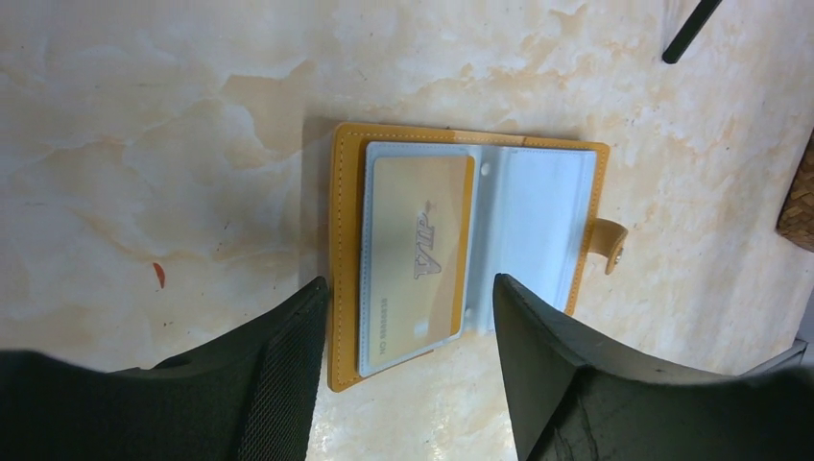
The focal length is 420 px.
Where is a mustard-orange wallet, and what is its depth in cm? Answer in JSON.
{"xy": [465, 206], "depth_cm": 18.5}
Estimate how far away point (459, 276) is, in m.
0.193
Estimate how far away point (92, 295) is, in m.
0.125
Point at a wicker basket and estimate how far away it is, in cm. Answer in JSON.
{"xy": [795, 223], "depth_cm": 43.0}
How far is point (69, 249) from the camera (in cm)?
11.9
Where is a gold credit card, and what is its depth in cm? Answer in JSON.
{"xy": [419, 208], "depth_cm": 17.0}
